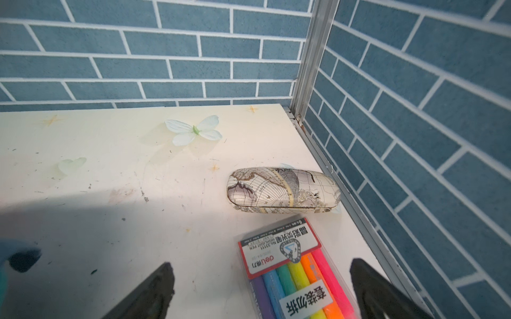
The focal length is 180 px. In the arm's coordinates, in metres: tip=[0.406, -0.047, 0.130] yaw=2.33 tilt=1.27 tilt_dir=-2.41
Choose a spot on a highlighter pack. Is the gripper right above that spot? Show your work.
Highlighter pack: pixel (299, 288)
Going straight down, the gripper lands at: (248, 312)
Gap right in the picture ≈ 0.051 m
Gap up in the picture ≈ 0.019 m
Picture right, in the arm's axes = (cos(yaw), sin(yaw)) = (cos(2.33), sin(2.33)) = (-0.688, 0.725)
Picture up, in the arm's axes = (-sin(yaw), cos(yaw)) = (-0.725, -0.688)
Move = gap right * picture right + gap up * picture up = 0.051 * (-0.688, 0.725) + 0.019 * (-0.725, -0.688) = (-0.049, 0.024) m
Target = tip + move = (0.406, -0.047) + (-0.049, 0.024) = (0.357, -0.023) m
Length of the move = sqrt((-0.049)^2 + 0.024^2) = 0.055 m
Lined up (within 0.02 m)? 0.055 >= 0.02, so no
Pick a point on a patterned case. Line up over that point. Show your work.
Patterned case: pixel (263, 189)
Going straight down, the gripper lands at: (248, 312)
Gap right in the picture ≈ 0.013 m
Gap up in the picture ≈ 0.111 m
Picture right, in the arm's axes = (cos(yaw), sin(yaw)) = (cos(2.33), sin(2.33)) = (-0.688, 0.725)
Picture up, in the arm's axes = (-sin(yaw), cos(yaw)) = (-0.725, -0.688)
Move = gap right * picture right + gap up * picture up = 0.013 * (-0.688, 0.725) + 0.111 * (-0.725, -0.688) = (-0.089, -0.067) m
Target = tip + move = (0.406, -0.047) + (-0.089, -0.067) = (0.317, -0.114) m
Length of the move = sqrt((-0.089)^2 + (-0.067)^2) = 0.111 m
Already lined up (within 0.02 m)? 0.111 >= 0.02, so no
